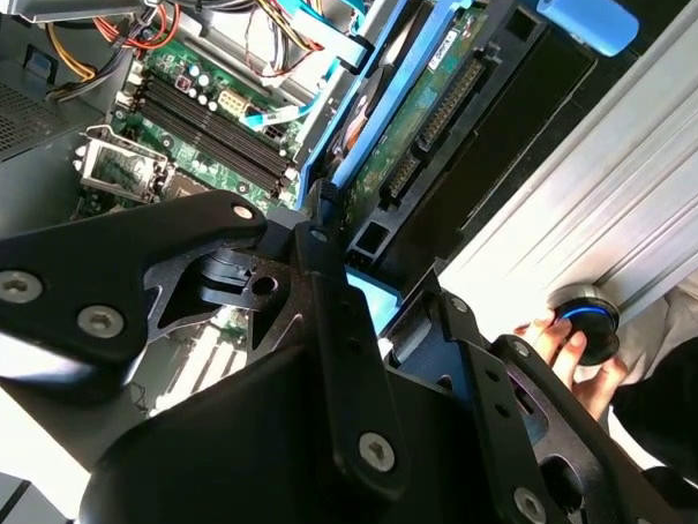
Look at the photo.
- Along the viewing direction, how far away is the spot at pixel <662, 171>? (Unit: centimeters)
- Its depth is about 38.2 cm.
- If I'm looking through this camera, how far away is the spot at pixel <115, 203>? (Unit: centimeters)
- Estimated at 42.5 cm.
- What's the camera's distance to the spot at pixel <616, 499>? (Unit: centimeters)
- It's roughly 8.3 cm from the lens.
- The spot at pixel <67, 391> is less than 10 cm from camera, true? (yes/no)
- yes
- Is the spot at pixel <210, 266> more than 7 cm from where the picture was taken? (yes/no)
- yes
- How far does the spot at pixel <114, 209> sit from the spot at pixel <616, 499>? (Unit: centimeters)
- Just about 44.2 cm.
